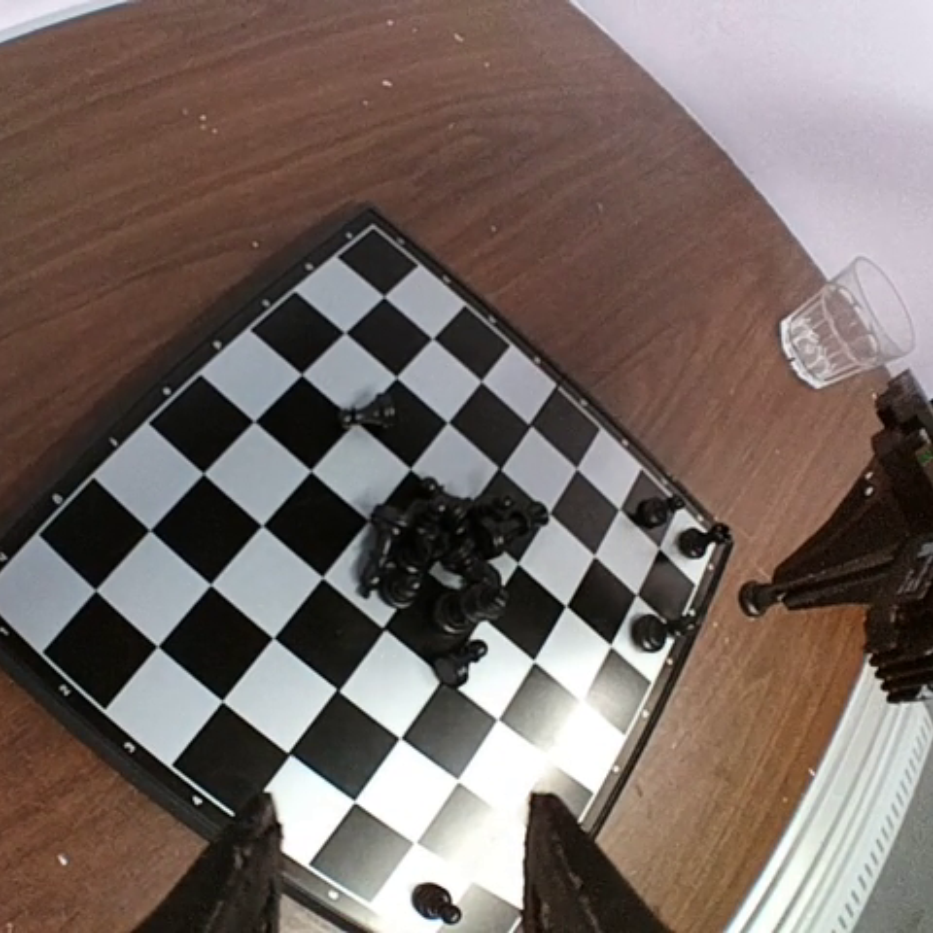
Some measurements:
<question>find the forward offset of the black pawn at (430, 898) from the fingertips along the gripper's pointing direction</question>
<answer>77 millimetres</answer>
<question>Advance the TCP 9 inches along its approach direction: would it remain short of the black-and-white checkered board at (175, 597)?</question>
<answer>no</answer>
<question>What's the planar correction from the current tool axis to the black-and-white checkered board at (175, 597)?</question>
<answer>87 millimetres left; 49 millimetres down</answer>
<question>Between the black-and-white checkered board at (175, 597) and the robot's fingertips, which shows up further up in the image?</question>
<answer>the black-and-white checkered board at (175, 597)</answer>
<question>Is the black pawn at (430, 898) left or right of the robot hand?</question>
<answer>right</answer>
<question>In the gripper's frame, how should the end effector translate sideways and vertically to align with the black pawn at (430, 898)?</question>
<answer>11 millimetres right; 160 millimetres down</answer>
